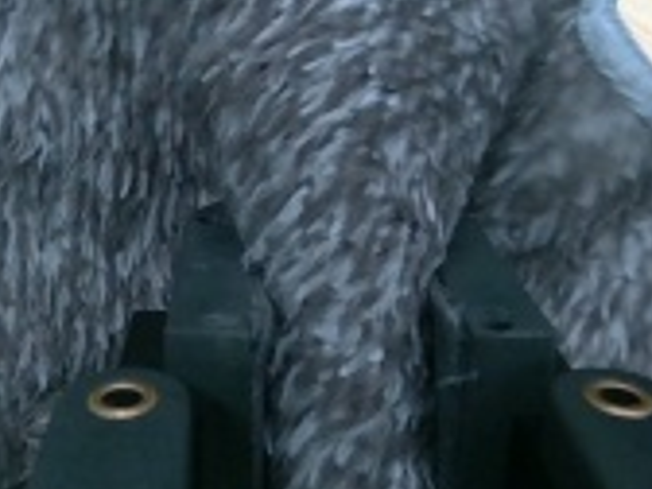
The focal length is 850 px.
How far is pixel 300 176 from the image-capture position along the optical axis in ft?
0.273

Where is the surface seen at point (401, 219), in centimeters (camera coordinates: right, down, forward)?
(0.7, -0.3, 8.3)

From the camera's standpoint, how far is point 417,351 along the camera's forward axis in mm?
83

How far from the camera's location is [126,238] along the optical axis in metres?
0.093

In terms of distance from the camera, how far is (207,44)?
3.42 inches

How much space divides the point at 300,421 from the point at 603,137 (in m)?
0.049

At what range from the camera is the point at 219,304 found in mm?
77

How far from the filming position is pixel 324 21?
0.282 feet

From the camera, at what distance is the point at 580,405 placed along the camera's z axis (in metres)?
0.071

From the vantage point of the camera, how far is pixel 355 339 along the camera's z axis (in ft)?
0.265

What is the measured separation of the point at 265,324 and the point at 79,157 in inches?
1.14

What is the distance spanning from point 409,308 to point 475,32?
30 millimetres

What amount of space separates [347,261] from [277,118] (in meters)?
0.016

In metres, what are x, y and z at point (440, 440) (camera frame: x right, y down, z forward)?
(0.010, 0.018, 0.080)

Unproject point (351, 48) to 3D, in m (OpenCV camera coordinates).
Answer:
(0.002, -0.020, 0.085)

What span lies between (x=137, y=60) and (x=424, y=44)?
3.1cm

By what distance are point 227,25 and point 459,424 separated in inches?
1.80

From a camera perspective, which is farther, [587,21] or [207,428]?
[587,21]

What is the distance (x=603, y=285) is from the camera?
103mm

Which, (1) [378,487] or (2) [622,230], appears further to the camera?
(2) [622,230]
